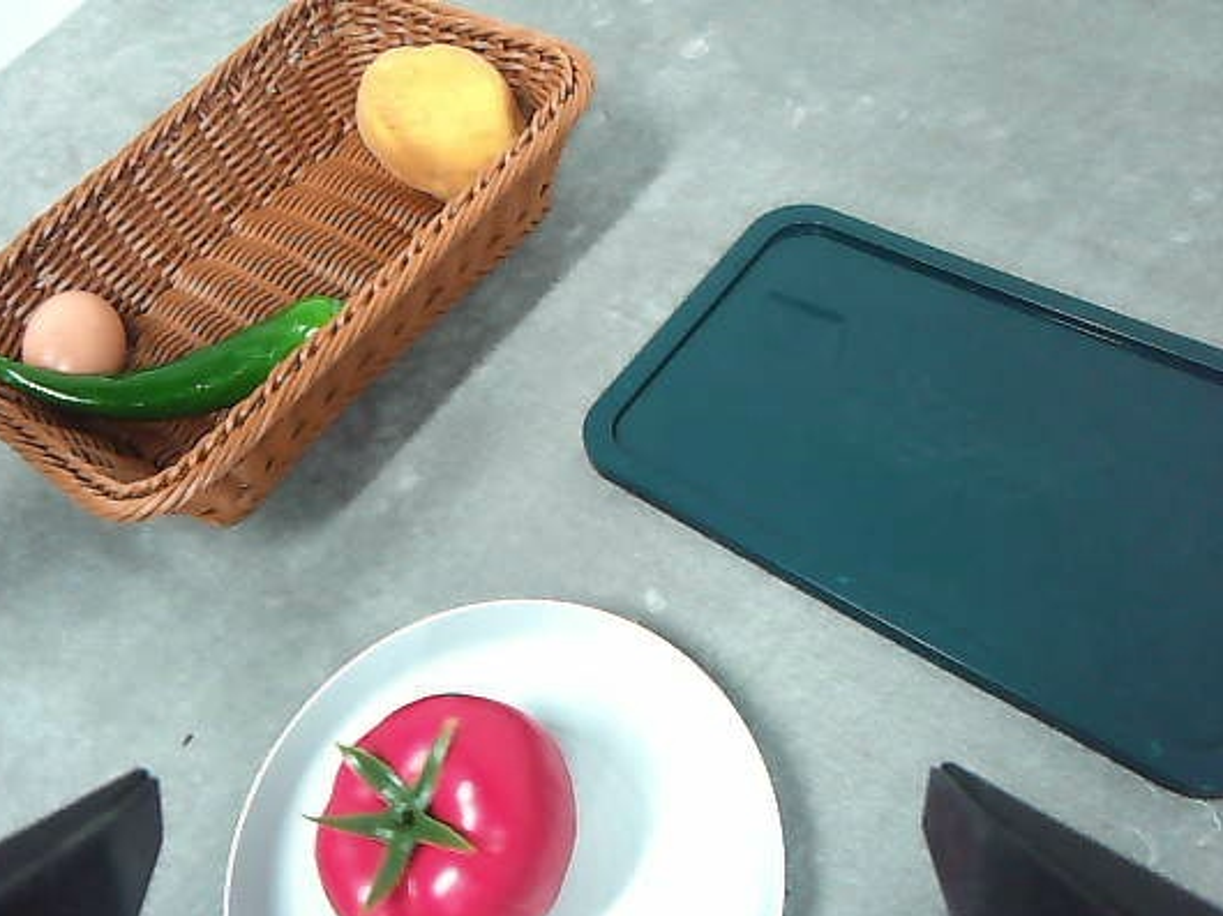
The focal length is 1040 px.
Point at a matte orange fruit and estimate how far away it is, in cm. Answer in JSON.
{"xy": [437, 118], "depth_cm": 46.1}
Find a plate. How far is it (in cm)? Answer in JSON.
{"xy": [674, 901], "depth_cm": 33.0}
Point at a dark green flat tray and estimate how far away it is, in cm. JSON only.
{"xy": [988, 485], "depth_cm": 38.2}
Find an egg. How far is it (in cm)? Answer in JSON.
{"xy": [72, 331], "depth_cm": 47.1}
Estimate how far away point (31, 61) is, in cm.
69.6
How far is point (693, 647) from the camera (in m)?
0.380
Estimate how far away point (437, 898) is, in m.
0.293
